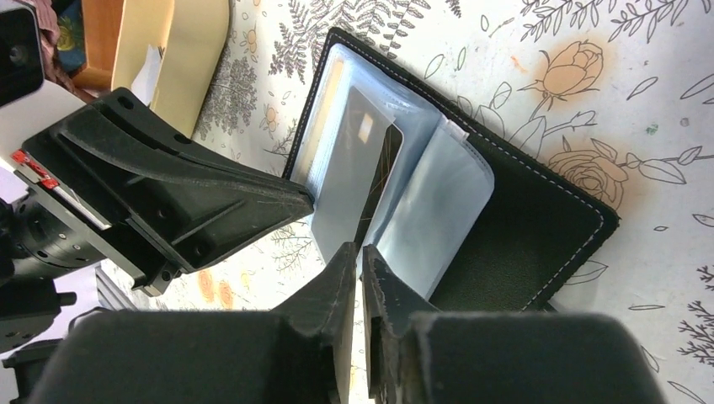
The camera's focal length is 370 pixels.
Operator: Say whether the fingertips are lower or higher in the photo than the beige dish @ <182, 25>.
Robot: Lower.
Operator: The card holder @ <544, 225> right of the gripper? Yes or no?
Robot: Yes.
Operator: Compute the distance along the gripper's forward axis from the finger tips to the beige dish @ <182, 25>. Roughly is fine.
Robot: 7 inches.
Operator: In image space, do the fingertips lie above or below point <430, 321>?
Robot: Above.
